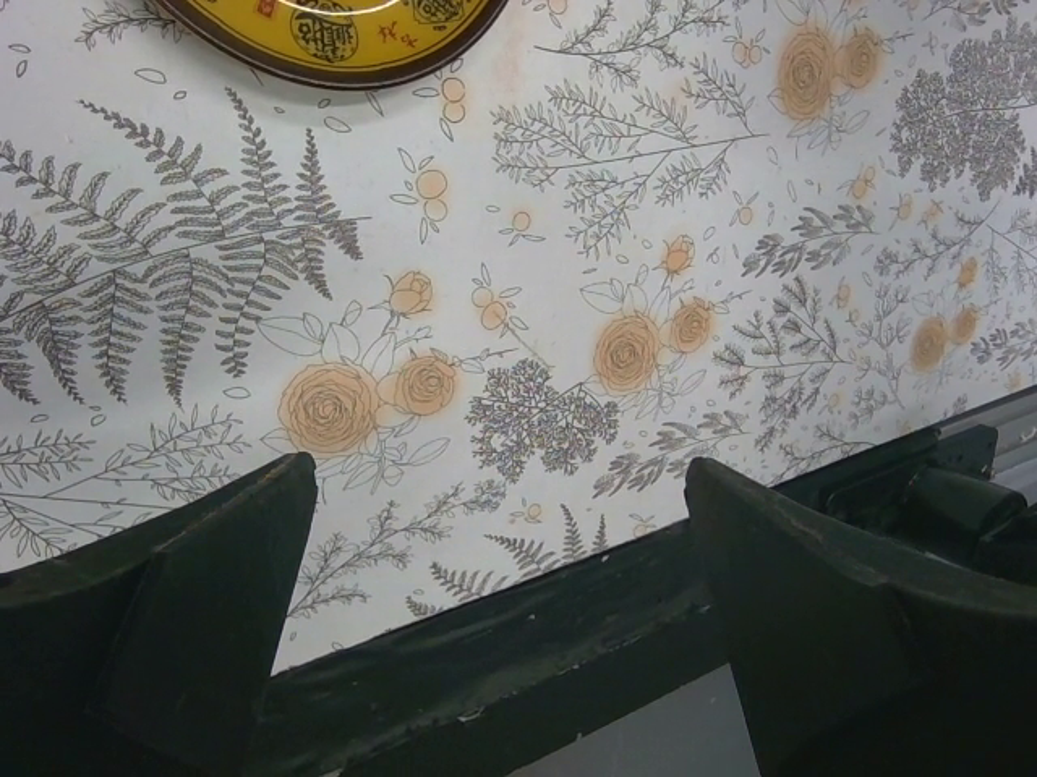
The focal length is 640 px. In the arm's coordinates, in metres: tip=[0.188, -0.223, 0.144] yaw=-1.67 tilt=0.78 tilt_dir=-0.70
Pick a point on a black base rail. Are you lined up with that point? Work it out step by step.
Black base rail: pixel (535, 646)
Where the gripper would land, going straight down: (350, 370)
Gap right in the image: about 0.092 m
Gap up in the image: about -0.163 m
Image right, in the arm's axes = (cos(yaw), sin(yaw)) = (cos(-1.67), sin(-1.67)) = (-0.099, -0.995)
Image up, in the arm's axes = (-sin(yaw), cos(yaw)) = (0.995, -0.099)
Move = gap right * image right + gap up * image up = 0.092 * (-0.099, -0.995) + (-0.163) * (0.995, -0.099) = (-0.171, -0.075) m
Goal = tip + move = (0.188, -0.223) + (-0.171, -0.075) = (0.017, -0.298) m
Length of the move = sqrt((-0.171)^2 + (-0.075)^2) = 0.187 m
Lined up (within 0.02 m)? 0.187 >= 0.02, so no
